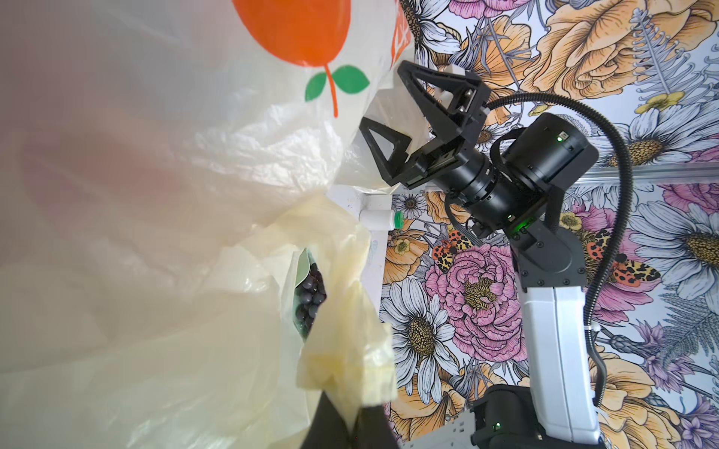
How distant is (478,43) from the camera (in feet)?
1.685

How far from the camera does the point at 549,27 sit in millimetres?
471

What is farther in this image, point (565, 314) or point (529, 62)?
point (529, 62)

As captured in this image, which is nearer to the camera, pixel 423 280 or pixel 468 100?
pixel 468 100

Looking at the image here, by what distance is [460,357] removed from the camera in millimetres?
756

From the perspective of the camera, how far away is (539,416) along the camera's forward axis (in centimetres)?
30.6

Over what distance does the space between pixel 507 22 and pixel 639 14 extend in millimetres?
210

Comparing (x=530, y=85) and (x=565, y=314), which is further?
(x=530, y=85)

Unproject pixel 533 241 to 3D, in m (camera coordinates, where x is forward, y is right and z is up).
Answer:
(0.267, 0.194, -0.025)

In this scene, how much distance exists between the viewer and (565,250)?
0.259 meters

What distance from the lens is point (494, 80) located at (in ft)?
1.902

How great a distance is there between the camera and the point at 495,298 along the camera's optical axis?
30.57 inches

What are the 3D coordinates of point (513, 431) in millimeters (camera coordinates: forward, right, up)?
(313, 203, -250)

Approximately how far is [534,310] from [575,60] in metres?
0.525

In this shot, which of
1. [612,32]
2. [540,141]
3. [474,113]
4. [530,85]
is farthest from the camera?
[530,85]

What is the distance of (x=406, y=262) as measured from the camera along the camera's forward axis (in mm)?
922

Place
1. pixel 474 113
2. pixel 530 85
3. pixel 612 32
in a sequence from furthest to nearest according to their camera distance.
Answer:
pixel 530 85
pixel 612 32
pixel 474 113

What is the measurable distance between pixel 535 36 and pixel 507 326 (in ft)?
2.244

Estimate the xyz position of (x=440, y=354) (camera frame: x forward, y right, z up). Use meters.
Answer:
(0.776, 0.279, -0.398)

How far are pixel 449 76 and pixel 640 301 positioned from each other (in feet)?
2.783

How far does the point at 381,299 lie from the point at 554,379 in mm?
634

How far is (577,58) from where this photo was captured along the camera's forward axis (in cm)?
51.2

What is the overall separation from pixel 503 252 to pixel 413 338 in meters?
0.391
